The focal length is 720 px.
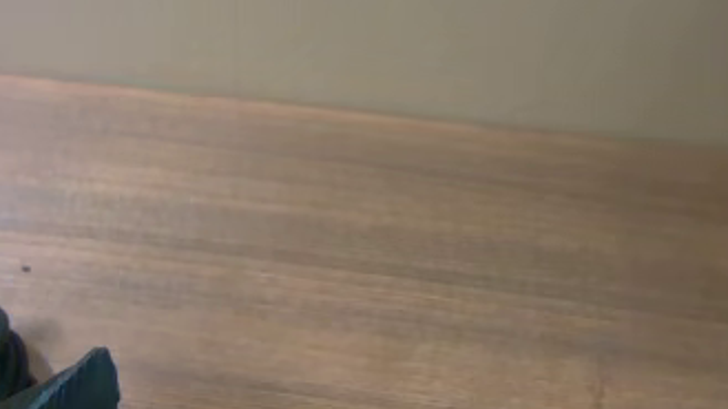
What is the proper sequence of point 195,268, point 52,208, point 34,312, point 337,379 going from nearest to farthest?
1. point 337,379
2. point 34,312
3. point 195,268
4. point 52,208

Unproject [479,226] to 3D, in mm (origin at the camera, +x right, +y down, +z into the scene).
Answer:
(79, 15, 481)

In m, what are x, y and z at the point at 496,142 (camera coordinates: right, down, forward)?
(0.112, -0.052, 0.591)

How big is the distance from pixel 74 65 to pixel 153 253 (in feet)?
1.00

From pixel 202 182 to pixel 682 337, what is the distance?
334 mm

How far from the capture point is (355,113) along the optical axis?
0.64 m

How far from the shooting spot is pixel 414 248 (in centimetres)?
45.7

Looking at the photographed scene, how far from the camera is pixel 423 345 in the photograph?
14.99 inches

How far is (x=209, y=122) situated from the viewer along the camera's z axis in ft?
2.00

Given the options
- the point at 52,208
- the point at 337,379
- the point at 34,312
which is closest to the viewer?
the point at 337,379

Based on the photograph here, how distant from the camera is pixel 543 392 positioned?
0.35m

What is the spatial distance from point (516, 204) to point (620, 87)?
0.17 m

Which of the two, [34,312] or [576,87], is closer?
[34,312]

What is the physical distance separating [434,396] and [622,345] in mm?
110

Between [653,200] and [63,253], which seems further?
[653,200]

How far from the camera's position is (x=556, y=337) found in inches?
15.22

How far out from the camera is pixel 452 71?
0.61 metres

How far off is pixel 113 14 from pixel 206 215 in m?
0.26

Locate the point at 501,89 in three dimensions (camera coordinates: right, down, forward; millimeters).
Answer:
(121, -100, 613)

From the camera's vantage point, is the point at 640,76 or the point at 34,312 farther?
the point at 640,76

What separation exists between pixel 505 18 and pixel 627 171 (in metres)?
0.16

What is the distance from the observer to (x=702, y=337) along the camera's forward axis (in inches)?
15.11

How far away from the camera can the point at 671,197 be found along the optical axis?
0.52 m
